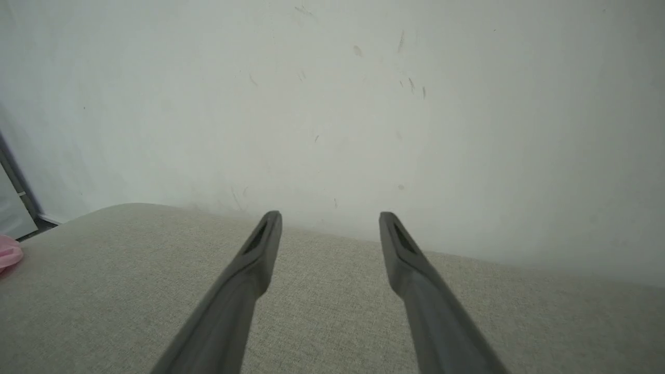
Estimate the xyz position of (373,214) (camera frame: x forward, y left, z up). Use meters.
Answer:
(0.475, -0.078, -0.052)

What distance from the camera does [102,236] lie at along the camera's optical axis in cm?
40.2

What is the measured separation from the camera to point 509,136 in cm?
33.7

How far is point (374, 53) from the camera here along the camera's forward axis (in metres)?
0.358

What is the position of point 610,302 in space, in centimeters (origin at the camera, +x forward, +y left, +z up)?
(24.1, -28.2, -11.7)

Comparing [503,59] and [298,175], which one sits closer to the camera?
[503,59]

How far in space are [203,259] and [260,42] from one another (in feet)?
1.129

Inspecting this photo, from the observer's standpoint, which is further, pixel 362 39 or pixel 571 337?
pixel 362 39

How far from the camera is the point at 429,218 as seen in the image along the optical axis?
43.4 centimetres

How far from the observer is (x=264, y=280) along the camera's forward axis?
84 mm

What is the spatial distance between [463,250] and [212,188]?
1.841 feet

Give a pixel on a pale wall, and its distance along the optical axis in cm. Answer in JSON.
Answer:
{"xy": [333, 104], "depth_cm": 41.2}

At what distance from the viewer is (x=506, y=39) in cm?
29.7

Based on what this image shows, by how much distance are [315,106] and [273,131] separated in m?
0.103

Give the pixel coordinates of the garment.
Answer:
[8, 251]

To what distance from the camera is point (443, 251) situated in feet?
1.465

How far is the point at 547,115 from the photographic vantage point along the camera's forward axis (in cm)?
31.1

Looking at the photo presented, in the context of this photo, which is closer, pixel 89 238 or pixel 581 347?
pixel 581 347

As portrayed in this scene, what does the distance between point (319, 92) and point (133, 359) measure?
391 millimetres
